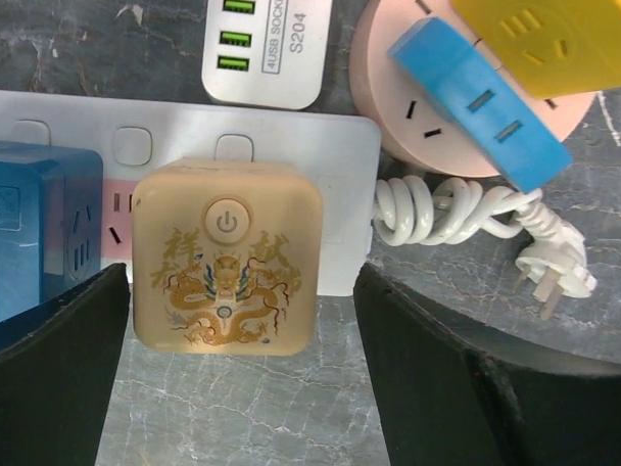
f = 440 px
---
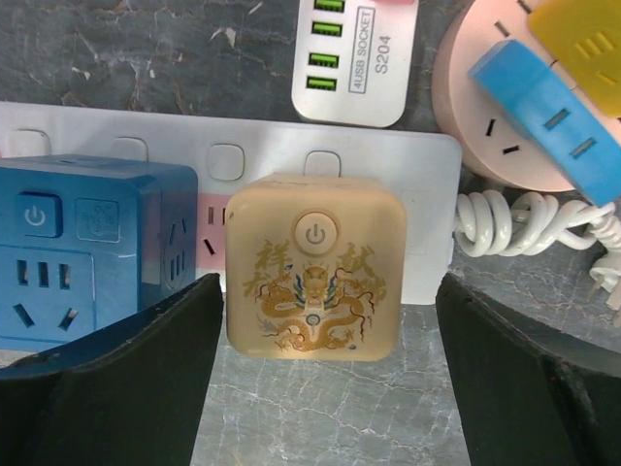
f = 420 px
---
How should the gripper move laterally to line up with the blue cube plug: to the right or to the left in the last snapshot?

right

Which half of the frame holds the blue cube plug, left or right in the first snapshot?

right

